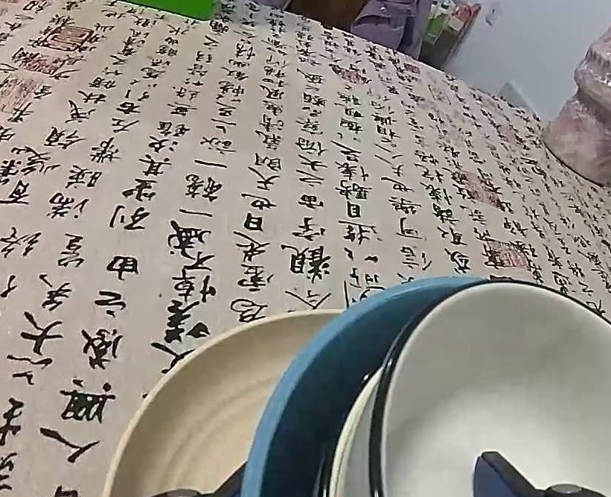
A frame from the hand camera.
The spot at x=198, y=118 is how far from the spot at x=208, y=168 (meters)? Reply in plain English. The distance from the spot at x=208, y=168 to the spot at x=198, y=118 is 0.065 m.
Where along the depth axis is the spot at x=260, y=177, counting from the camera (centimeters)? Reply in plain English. The spot at x=260, y=177 sits 36.8 cm from the camera.
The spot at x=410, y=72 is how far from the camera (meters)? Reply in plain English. The estimated depth of the spot at x=410, y=72 from the camera is 0.690 m.
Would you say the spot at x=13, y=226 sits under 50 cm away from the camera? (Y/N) Y.
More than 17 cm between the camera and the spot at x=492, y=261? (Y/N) Y.
